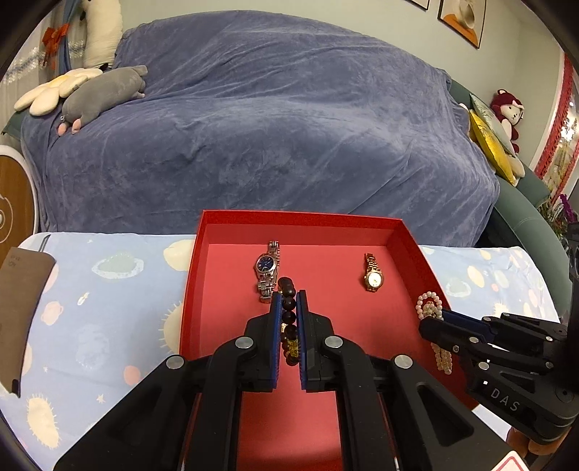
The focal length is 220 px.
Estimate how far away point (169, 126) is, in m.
0.52
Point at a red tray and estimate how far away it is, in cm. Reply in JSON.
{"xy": [288, 429], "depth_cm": 13.3}
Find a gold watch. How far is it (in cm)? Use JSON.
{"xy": [372, 278], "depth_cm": 23.6}
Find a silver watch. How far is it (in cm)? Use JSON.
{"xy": [266, 267], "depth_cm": 22.6}
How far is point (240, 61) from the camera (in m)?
0.70
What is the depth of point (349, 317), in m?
0.21
